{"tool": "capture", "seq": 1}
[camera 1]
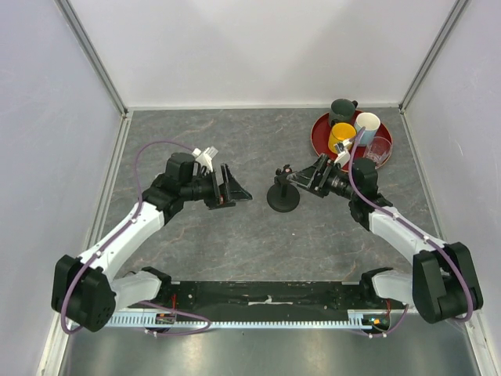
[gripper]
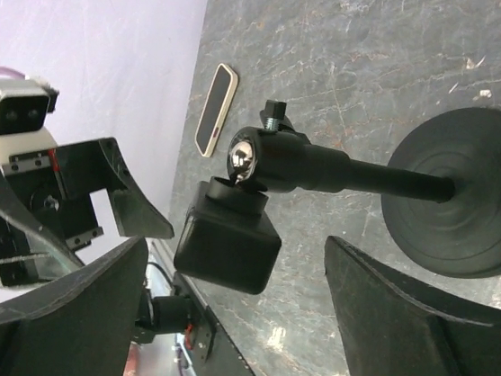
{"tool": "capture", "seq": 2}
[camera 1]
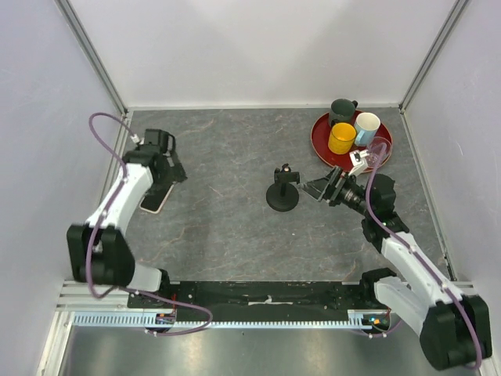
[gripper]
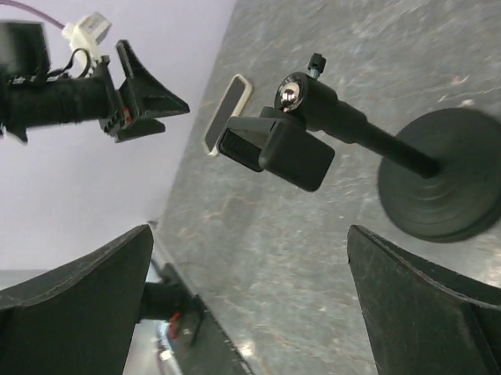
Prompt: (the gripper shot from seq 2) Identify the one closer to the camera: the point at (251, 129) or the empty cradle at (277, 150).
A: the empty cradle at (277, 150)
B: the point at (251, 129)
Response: A

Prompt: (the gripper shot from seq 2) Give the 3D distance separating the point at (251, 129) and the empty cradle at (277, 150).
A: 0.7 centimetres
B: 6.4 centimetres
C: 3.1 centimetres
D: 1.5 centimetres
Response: C

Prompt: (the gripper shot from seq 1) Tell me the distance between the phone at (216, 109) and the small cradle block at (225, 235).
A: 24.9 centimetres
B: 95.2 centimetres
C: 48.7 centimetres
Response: C

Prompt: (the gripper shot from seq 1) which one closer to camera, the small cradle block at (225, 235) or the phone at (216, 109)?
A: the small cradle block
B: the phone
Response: A

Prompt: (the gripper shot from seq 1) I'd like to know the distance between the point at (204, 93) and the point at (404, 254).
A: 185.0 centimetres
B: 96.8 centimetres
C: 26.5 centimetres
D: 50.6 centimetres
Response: D

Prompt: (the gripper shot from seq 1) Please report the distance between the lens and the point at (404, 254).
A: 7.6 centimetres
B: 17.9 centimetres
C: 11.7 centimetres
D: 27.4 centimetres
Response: D

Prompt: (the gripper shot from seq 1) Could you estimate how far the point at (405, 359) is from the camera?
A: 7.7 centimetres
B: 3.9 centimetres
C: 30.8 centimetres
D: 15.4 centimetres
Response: A

